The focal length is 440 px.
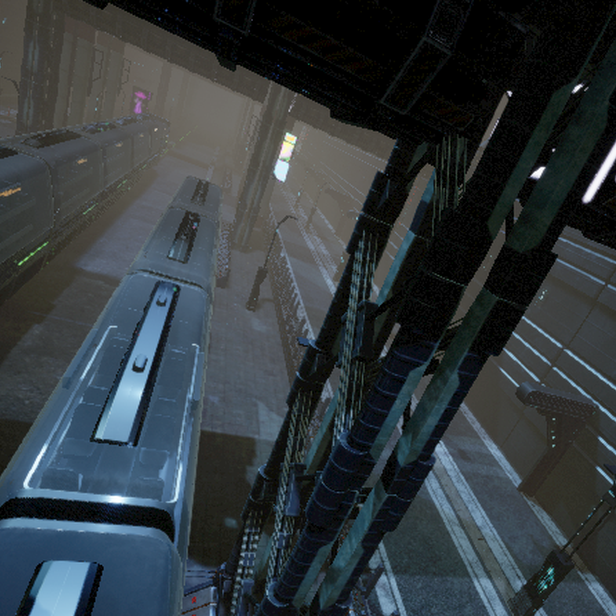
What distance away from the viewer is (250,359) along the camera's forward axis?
20.4 m

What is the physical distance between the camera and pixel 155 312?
10004mm

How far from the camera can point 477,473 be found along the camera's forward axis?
58.6 feet

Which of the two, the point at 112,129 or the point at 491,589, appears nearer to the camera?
the point at 491,589

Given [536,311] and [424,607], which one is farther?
[536,311]

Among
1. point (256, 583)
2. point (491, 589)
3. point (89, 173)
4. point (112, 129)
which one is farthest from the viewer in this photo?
point (112, 129)

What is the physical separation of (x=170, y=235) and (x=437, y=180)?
52.6 ft

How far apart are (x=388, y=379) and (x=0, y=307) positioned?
19959mm

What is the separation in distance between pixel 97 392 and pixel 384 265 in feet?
112

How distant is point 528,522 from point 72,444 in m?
16.1

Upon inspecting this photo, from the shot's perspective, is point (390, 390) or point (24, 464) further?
point (24, 464)

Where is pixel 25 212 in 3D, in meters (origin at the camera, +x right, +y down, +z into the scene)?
(-11.56, -3.84, 20.39)

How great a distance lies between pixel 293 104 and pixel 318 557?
30.7m

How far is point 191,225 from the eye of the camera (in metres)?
17.1

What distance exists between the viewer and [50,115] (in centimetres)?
3243

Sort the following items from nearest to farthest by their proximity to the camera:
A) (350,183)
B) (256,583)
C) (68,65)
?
(256,583), (68,65), (350,183)

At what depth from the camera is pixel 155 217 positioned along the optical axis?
39.1 m

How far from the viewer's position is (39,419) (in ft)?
48.4

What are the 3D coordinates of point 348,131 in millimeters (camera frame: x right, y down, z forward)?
(3046, -12143, 32071)

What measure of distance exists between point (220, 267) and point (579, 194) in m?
25.7

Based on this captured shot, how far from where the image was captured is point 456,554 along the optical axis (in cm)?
1315

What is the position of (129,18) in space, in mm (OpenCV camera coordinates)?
(-9980, -16396, 28547)

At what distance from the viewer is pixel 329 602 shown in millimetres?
6462
